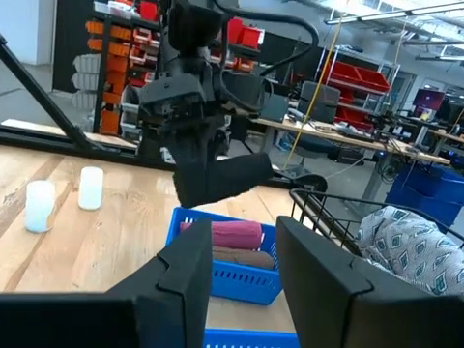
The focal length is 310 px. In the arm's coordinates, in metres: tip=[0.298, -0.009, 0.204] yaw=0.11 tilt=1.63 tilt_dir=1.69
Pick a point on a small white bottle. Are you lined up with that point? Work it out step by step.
Small white bottle: at (91, 175)
Spot straight below the gripper: below the picture
Gap right in the picture ≈ -0.175 m
Gap up in the picture ≈ 0.357 m
Picture right, in the arm's axes = (cos(yaw), sin(yaw)) = (cos(0.11), sin(0.11)) = (0.994, 0.110)
Picture up, in the arm's axes = (-sin(yaw), cos(yaw)) = (-0.110, 0.994)
Move = gap right × picture right + gap up × picture up = -0.175 × (0.994, 0.110) + 0.357 × (-0.110, 0.994) = (-0.213, 0.336) m
New position = tip + move = (0.298, -0.009) + (-0.213, 0.336) = (0.085, 0.327) m
Length of the move = √((-0.213)² + 0.336²) = 0.398 m
Lined up (within 0.02 m)? 0.398 ≥ 0.02, so no
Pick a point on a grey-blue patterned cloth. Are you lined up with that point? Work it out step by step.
Grey-blue patterned cloth: at (402, 243)
Spot straight below the gripper: below the picture
Gap right in the picture ≈ 0.241 m
Gap up in the picture ≈ 0.235 m
Picture right, in the arm's axes = (cos(yaw), sin(yaw)) = (cos(0.11), sin(0.11)) = (0.994, 0.110)
Picture up, in the arm's axes = (-sin(yaw), cos(yaw)) = (-0.110, 0.994)
Move = gap right × picture right + gap up × picture up = 0.241 × (0.994, 0.110) + 0.235 × (-0.110, 0.994) = (0.214, 0.260) m
New position = tip + move = (0.298, -0.009) + (0.214, 0.260) = (0.512, 0.251) m
Length of the move = √(0.214² + 0.260²) = 0.337 m
Lined up (within 0.02 m)? 0.337 ≥ 0.02, so no
